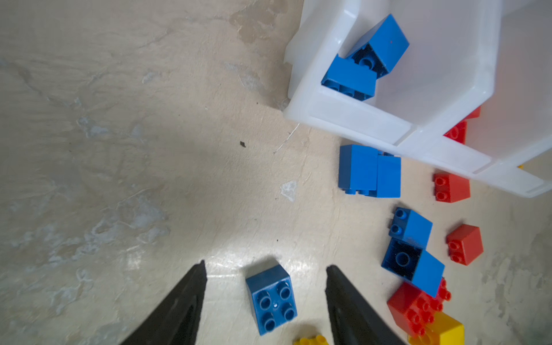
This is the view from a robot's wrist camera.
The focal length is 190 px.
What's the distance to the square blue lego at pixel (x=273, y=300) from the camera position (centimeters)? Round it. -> I'd say 14 centimeters.
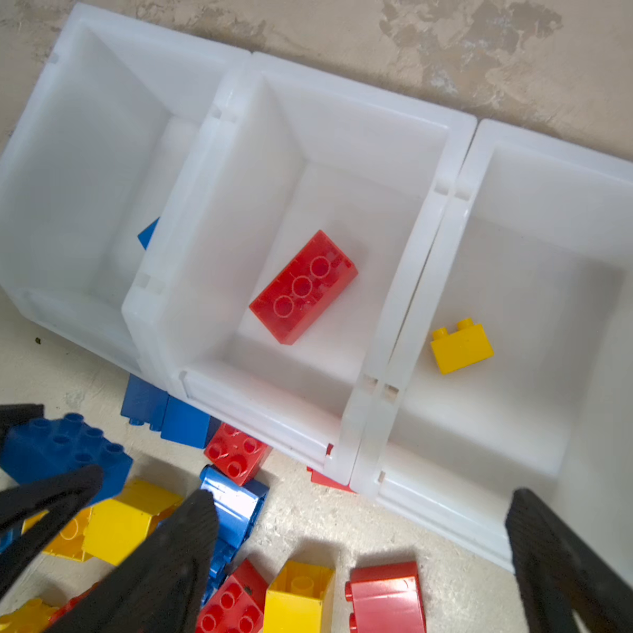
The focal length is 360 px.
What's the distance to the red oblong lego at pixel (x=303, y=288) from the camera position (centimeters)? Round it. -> I'd say 22 centimeters.
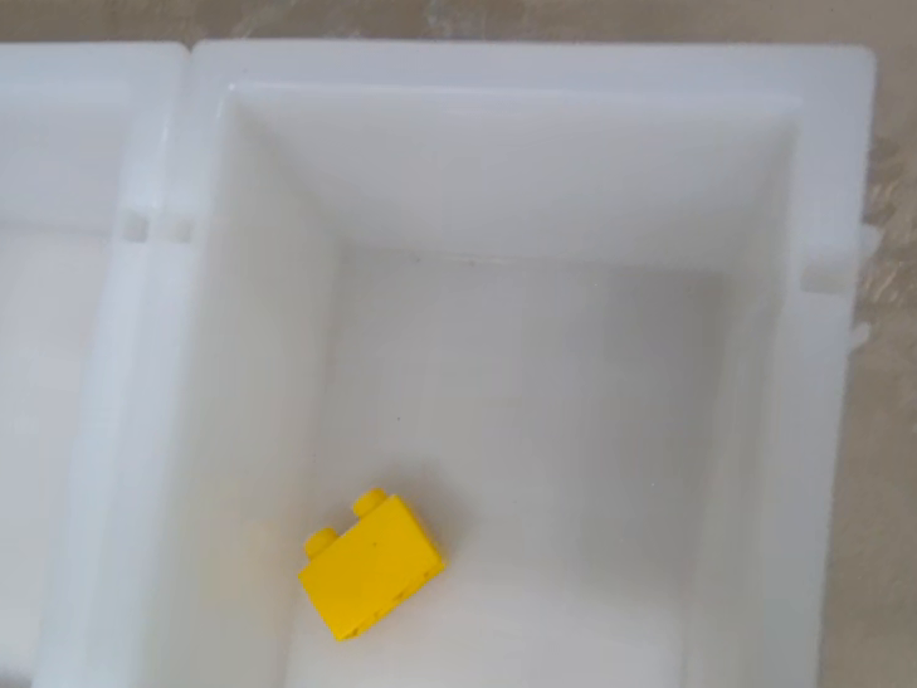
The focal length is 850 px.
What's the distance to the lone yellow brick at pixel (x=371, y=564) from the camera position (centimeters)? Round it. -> I'd say 21 centimeters.
